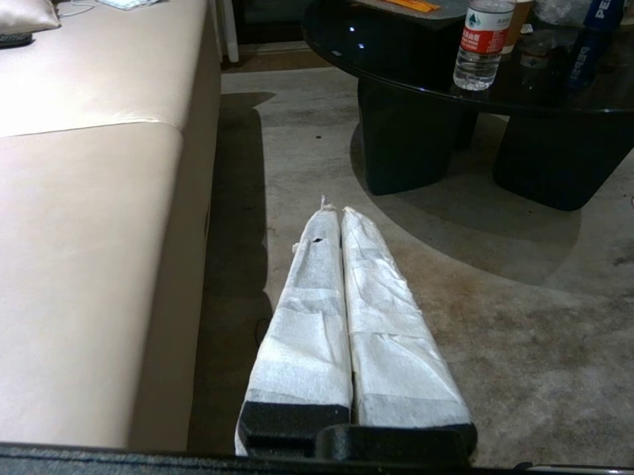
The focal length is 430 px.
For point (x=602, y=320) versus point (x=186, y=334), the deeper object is point (x=602, y=320).
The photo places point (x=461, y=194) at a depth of 1.22 m.
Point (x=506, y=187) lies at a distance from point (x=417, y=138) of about 0.33 m.
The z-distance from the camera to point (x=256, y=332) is 0.88 m.
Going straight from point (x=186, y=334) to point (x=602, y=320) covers 0.85 m.
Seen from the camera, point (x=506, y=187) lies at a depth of 1.24 m.
